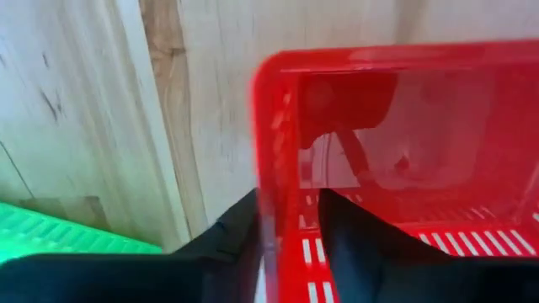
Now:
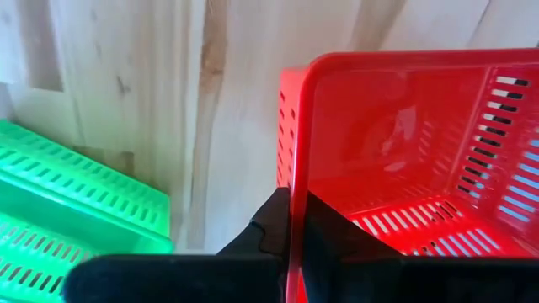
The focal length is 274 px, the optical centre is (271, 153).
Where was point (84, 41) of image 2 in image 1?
out of view
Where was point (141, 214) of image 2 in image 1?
hidden
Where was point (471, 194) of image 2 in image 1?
out of view
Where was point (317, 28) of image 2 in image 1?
out of view
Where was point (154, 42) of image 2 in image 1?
[71, 27]
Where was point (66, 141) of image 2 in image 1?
[7, 196]
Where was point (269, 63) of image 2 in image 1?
[250, 18]
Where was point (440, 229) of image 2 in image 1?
out of view
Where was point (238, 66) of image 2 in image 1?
[205, 35]
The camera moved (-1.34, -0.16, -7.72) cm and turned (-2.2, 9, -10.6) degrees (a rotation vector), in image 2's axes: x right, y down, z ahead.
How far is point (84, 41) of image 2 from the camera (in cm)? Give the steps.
Same point in image 1: out of view, so can't triangulate
Depth ≈ 17.0 cm
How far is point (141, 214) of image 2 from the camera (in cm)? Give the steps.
Same point in image 1: hidden, so can't triangulate
Depth ≈ 18.5 cm
